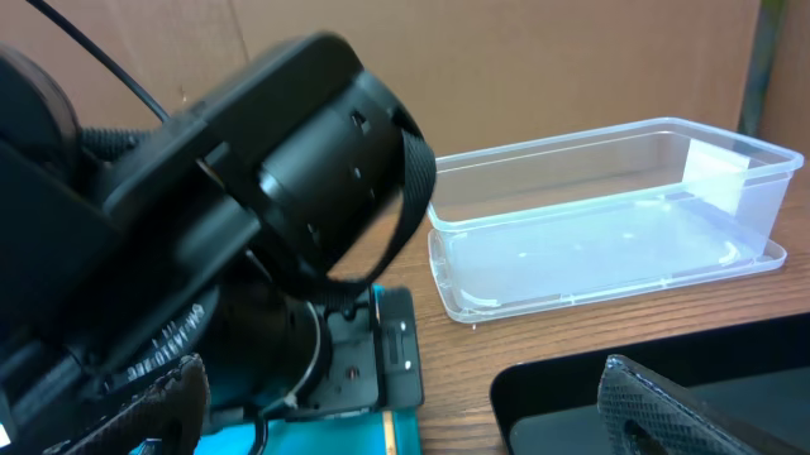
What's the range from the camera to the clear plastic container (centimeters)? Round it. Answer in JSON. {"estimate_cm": 34}
